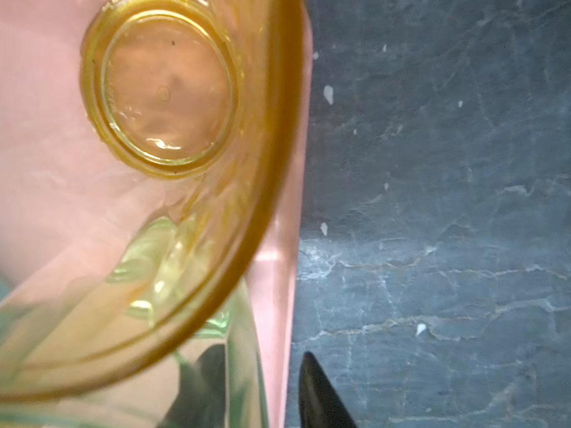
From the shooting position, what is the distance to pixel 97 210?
12.0 centimetres

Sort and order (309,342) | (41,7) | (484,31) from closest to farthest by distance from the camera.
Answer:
(41,7) < (484,31) < (309,342)

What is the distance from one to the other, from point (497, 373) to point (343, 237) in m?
0.126

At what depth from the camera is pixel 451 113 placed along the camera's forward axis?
0.398 ft

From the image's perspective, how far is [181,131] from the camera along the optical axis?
11.0 cm

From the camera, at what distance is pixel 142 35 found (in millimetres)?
97

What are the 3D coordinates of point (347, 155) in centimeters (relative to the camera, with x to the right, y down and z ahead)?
(2.7, -2.5, 12.4)

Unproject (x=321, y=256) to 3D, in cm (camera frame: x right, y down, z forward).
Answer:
(1.7, 2.0, 14.0)

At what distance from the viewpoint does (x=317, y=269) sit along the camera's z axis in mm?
143

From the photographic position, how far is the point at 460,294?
0.505 ft

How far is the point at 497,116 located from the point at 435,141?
25mm

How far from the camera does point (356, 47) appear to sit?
0.109 meters

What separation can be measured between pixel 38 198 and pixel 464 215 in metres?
0.199

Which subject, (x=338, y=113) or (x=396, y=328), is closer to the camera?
(x=338, y=113)

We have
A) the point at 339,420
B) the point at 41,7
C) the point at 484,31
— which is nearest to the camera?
the point at 339,420

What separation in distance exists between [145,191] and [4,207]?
0.224 feet

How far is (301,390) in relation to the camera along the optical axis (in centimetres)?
9.3

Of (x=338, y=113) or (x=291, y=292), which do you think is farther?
(x=291, y=292)

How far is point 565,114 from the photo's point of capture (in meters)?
0.125

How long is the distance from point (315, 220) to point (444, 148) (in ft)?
0.205

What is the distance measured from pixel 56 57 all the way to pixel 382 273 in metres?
0.170

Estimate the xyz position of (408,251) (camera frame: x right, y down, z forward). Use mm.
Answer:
(59, 17, 143)
